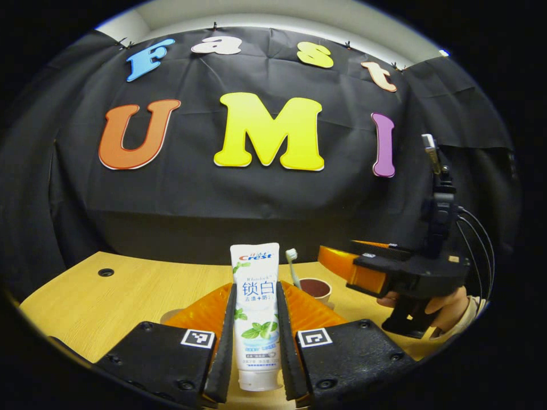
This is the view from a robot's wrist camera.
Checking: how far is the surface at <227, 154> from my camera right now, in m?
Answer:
approximately 0.494 m
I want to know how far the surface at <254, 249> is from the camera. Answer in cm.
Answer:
approximately 14.1 cm
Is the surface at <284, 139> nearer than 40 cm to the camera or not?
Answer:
no
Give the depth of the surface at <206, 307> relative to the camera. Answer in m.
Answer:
approximately 0.093 m
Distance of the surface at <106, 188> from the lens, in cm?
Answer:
approximately 39.0 cm
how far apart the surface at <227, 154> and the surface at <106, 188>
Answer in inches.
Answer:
approximately 16.4 in
